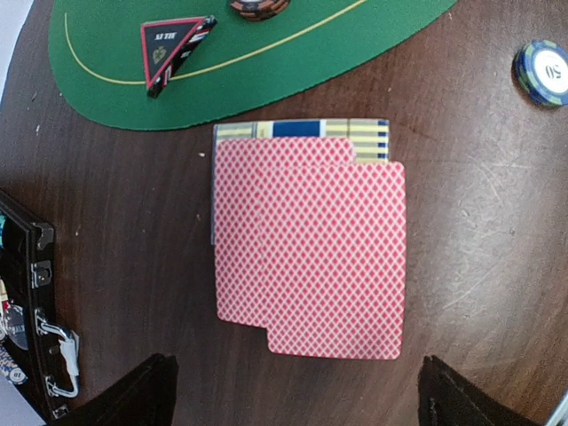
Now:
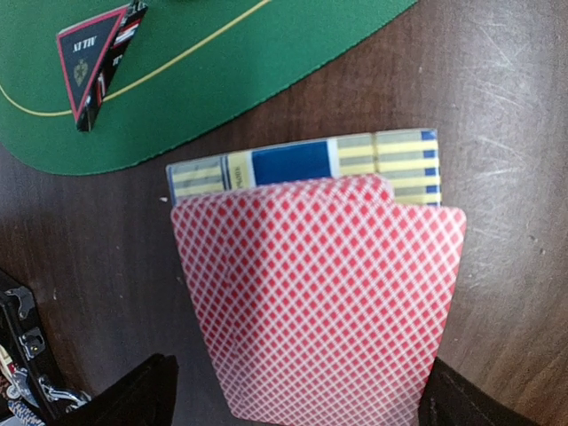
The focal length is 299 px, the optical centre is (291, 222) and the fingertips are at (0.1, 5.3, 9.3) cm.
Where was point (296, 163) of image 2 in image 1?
[299, 132]
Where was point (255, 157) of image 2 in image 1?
[275, 125]
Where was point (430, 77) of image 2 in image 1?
[395, 95]
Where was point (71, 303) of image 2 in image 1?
[91, 239]
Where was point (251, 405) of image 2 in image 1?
[239, 309]
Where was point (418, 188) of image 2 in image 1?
[372, 154]
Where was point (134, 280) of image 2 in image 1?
[159, 215]
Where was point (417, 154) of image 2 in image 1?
[374, 133]
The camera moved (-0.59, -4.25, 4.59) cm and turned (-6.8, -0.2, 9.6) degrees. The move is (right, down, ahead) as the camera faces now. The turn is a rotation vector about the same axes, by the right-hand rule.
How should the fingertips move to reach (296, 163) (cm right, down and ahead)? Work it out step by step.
In image 1: (299, 132)
Lens distortion: small
Without the rotation = (299, 132) rotated by (6.8, 0.2, -9.6) degrees = (282, 92)
Parallax in y = 92 - 163 = -71 px
Pixels from centre = 92 - 222 = -130 px
Depth = (focal length * move down - pixels from centre * move ahead) / parallax = (299 * (-4.25) - (-130) * 4.59) / (-71) = (-1270.75 - (-596.7)) / (-71) = -674.05 / (-71) = 9.5 cm
Right of the camera = (x - centre x) * depth / focal length = (296 - 291) * 9.5 / 299 = 0.2 cm
Down from the camera = (y - centre y) * depth / focal length = (163 - 222) * 9.5 / 299 = -1.9 cm
Offset = (right, down, depth) - fingertips = (0.2, -1.9, 9.5) - (0.1, 5.3, 9.3) = (0.1, -7.2, 0.2) cm
Between the fingers? no
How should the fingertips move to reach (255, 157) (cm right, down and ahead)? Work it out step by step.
In image 1: (275, 125)
Lens distortion: small
Without the rotation = (275, 125) rotated by (6.8, 0.2, -9.6) degrees = (256, 88)
Parallax in y = 88 - 157 = -69 px
Pixels from centre = 88 - 222 = -134 px
Depth = (focal length * move down - pixels from centre * move ahead) / parallax = (299 * (-4.25) - (-134) * 4.59) / (-69) = (-1270.75 - (-615.06)) / (-69) = -655.69 / (-69) = 9.5 cm
Right of the camera = (x - centre x) * depth / focal length = (255 - 291) * 9.5 / 299 = -1.1 cm
Down from the camera = (y - centre y) * depth / focal length = (157 - 222) * 9.5 / 299 = -2.1 cm
Offset = (right, down, depth) - fingertips = (-1.1, -2.1, 9.5) - (0.1, 5.3, 9.3) = (-1.2, -7.4, 0.2) cm
Between the fingers? no
